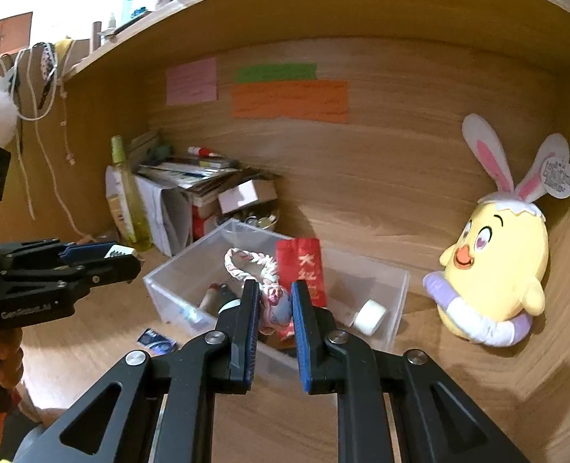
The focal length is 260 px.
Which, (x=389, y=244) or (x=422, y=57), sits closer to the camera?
(x=422, y=57)

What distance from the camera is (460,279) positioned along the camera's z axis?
0.768ft

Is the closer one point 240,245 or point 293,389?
point 293,389

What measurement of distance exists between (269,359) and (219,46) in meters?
0.441

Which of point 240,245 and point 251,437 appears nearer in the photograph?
point 251,437

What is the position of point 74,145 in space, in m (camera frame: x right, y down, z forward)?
(-0.421, -0.170, 0.363)

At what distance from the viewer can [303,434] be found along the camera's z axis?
18.1 cm

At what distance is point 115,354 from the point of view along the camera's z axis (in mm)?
239

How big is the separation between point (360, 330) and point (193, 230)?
1.048ft

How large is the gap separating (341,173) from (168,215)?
0.922ft

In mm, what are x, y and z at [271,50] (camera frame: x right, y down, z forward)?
(-19, -286, 333)

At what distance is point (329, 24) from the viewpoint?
0.226 m

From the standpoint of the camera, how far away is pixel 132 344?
0.849ft

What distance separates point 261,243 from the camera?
36.4cm

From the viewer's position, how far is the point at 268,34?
10.77 inches

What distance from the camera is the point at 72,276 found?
0.114 metres

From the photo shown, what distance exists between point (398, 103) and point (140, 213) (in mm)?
461
